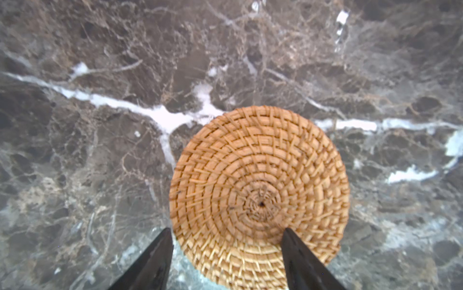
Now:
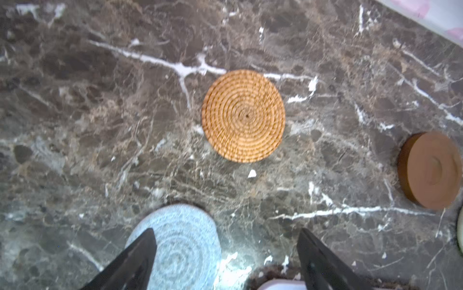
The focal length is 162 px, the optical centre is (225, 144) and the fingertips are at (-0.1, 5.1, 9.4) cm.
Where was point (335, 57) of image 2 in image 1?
out of view
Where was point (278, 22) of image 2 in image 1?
out of view
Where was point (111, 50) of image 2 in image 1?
[43, 88]
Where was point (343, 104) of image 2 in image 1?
out of view
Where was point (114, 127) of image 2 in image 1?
[56, 222]
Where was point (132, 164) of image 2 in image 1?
[85, 281]
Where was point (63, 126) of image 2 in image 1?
out of view
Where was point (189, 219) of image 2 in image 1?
out of view
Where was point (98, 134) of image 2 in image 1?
[33, 232]
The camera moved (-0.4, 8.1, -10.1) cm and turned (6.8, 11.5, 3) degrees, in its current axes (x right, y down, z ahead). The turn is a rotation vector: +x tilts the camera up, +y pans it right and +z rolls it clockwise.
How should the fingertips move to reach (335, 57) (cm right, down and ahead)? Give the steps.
Same point in image 1: out of view, so can't triangulate
Estimated depth ≈ 23.1 cm
Right of the camera ≈ 15.7 cm
Down from the camera ≈ -11.7 cm
From the fingertips = (right, down, depth) − fingertips = (15.7, -11.7, 23.1) − (-0.1, 5.1, 9.4) = (15.8, -16.8, 13.7) cm
Between the fingers? no
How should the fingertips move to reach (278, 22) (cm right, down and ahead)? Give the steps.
Same point in image 1: out of view, so can't triangulate
Estimated depth ≈ 21.6 cm
Right of the camera ≈ 7.1 cm
Down from the camera ≈ -15.2 cm
From the fingertips = (right, down, depth) − fingertips = (7.1, -15.2, 21.6) − (-0.1, 5.1, 9.4) = (7.2, -20.3, 12.2) cm
Between the fingers? no
